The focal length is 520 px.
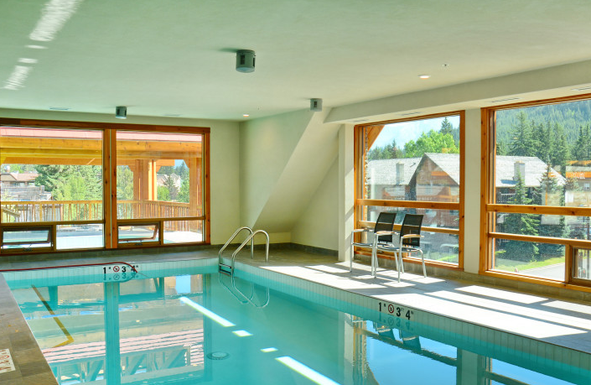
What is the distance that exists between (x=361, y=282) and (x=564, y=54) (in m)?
3.69

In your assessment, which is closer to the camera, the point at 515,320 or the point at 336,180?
the point at 515,320

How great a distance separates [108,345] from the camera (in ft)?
17.0

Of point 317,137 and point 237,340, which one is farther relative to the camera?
point 317,137

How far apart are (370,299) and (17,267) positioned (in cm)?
579

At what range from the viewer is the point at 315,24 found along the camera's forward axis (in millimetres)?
3930

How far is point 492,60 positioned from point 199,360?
4029mm

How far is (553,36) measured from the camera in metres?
4.27

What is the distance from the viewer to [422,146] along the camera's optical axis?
7947 mm

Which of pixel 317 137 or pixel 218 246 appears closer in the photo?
pixel 317 137

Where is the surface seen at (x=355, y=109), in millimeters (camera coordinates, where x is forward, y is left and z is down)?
(8070, -936, -1286)

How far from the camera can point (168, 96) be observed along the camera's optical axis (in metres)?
7.41

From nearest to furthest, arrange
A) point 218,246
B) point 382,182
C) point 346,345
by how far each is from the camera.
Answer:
point 346,345 → point 382,182 → point 218,246

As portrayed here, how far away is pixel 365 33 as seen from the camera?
13.6 feet

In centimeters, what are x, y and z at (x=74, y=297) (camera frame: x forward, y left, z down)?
(725, 310, 147)

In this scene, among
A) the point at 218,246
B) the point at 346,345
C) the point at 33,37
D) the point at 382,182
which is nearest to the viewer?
the point at 33,37

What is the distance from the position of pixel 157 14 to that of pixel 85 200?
6915 mm

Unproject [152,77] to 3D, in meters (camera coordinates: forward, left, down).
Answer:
(6.04, 1.65, -1.33)

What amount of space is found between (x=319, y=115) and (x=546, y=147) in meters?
3.56

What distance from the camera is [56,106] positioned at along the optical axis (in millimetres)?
8702

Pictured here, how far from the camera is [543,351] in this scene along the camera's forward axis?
4.40 m

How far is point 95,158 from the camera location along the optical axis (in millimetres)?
9882

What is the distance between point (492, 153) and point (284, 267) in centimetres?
360
